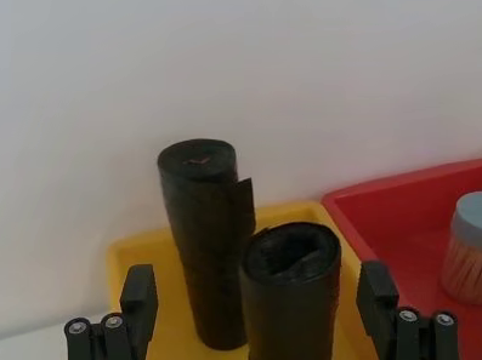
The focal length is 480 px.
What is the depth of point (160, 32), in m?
0.30
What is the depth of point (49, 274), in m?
0.37
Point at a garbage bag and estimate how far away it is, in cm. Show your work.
Pixel: (291, 301)
Opposite edges: (241, 300), (337, 302)
Apparent size = √((337 - 241)² + (302 - 300)²) = 96 px
Physical size ≈ 4.5 cm
Depth = focal length · physical size / apparent size = 480 · 4.5 / 96 = 22.5 cm
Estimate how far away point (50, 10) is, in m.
0.27
